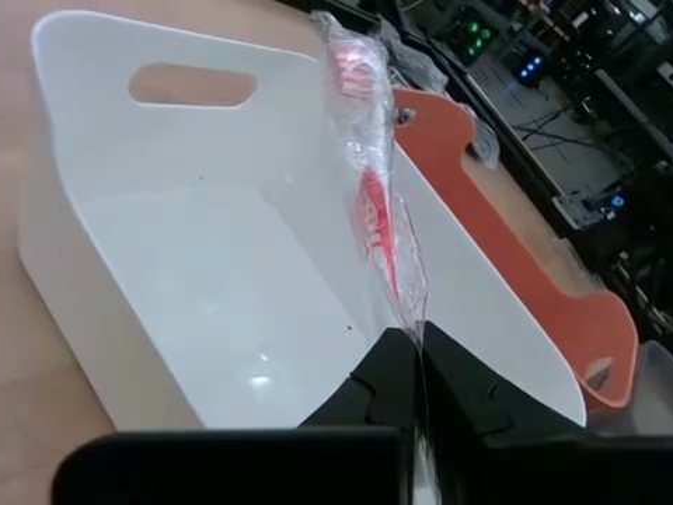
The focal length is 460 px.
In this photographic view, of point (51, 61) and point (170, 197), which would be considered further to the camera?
point (170, 197)

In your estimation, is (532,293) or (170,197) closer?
(170,197)

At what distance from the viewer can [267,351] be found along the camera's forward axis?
20.0 centimetres

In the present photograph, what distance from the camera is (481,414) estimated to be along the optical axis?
6.1 centimetres

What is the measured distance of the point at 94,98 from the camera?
155 mm

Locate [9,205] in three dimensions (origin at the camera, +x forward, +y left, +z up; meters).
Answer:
(0.177, 0.122, 0.017)

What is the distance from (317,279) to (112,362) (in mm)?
120

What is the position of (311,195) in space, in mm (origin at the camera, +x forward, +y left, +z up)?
(238, 12, 29)

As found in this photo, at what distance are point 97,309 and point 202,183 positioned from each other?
0.108 metres

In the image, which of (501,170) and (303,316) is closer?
(303,316)

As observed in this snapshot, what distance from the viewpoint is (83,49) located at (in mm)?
136

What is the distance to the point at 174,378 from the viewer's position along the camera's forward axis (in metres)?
0.114

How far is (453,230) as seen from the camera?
195 mm

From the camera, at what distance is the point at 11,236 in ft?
0.559

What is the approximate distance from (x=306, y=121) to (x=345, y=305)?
0.313 ft

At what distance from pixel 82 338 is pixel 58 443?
0.103ft

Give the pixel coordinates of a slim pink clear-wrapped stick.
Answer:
(368, 190)

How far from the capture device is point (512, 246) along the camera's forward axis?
1.055 ft
